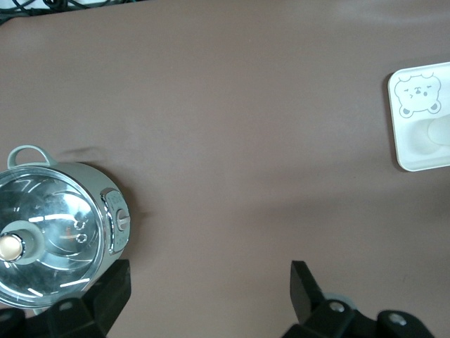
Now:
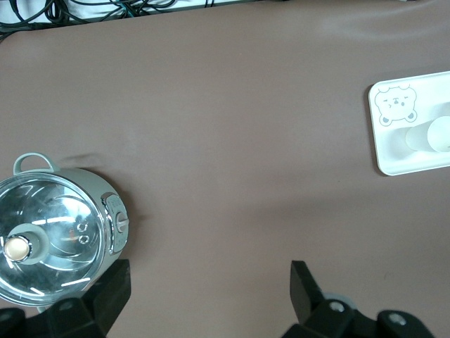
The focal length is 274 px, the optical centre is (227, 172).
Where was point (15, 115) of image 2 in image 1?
[12, 107]
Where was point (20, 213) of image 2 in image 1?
[17, 209]
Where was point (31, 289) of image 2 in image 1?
[28, 289]
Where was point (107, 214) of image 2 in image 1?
[107, 211]
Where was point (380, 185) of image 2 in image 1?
[399, 182]
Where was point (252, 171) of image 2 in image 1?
[262, 166]
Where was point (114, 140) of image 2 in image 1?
[116, 133]
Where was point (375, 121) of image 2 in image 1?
[394, 112]
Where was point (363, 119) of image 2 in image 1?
[382, 110]
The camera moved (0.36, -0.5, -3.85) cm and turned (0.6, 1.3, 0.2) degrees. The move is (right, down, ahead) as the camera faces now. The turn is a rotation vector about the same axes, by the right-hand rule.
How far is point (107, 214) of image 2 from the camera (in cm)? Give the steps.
Match in image 1: (107, 211)
Lens distortion: small
Without the rotation = (107, 211) rotated by (-0.6, -1.3, -0.2) degrees = (99, 215)
Parallax in x = 99 - 107 = -8 px, too small to triangulate
Depth ≈ 51.3 cm
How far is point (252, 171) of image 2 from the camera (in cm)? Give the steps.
Match in image 1: (262, 166)
Lens distortion: small
Without the rotation = (262, 166) rotated by (-0.6, -1.3, -0.2) degrees = (256, 169)
Parallax in x = 256 - 252 = 4 px, too small to triangulate
Depth ≈ 63.3 cm
